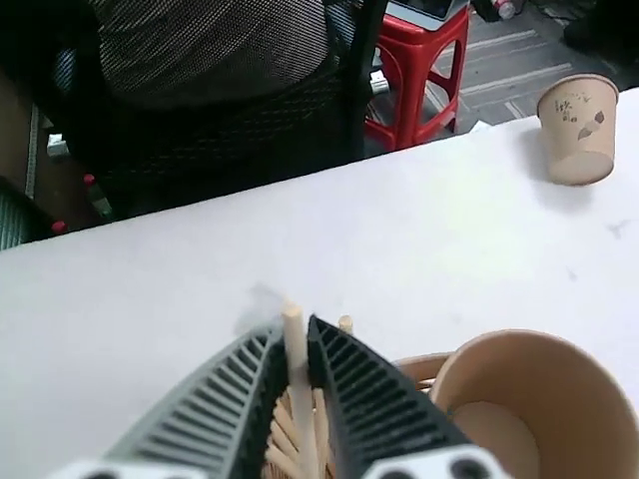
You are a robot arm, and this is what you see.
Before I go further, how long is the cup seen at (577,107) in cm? 10.1
